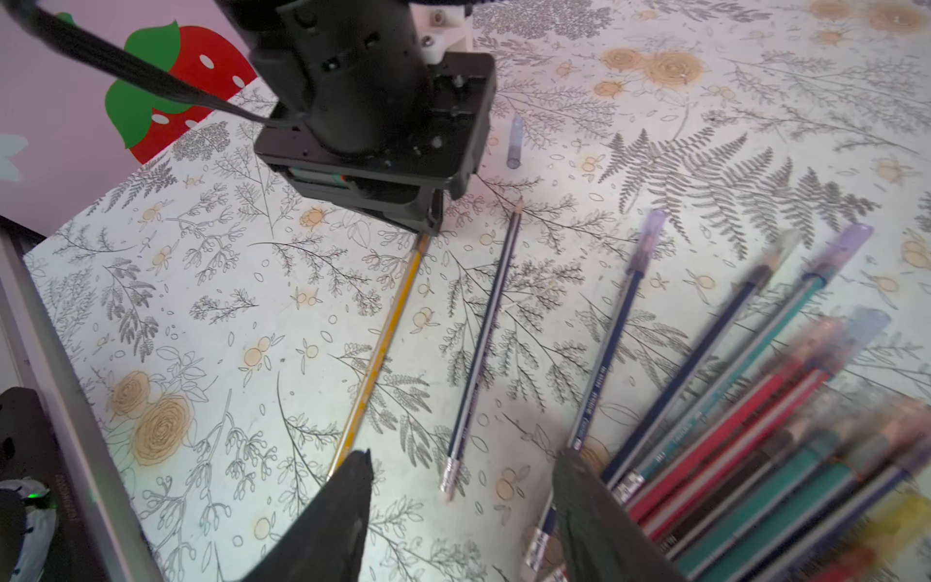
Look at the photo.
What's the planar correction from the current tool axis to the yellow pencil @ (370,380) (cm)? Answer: Shift 5.6 centimeters to the left and 4.8 centimeters down.
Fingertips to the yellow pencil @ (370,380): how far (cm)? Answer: I estimate 11.6 centimeters.
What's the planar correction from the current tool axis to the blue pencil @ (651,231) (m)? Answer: To center the blue pencil @ (651,231) on the tool axis, the gripper moves 0.117 meters to the right and 0.025 meters up.
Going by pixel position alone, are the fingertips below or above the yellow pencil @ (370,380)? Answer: The fingertips appear below the yellow pencil @ (370,380) in the image.
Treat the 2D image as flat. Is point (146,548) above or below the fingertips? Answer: Point (146,548) appears below the fingertips in the 2D image.
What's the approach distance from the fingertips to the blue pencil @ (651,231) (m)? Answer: Looks like 0.134 meters.
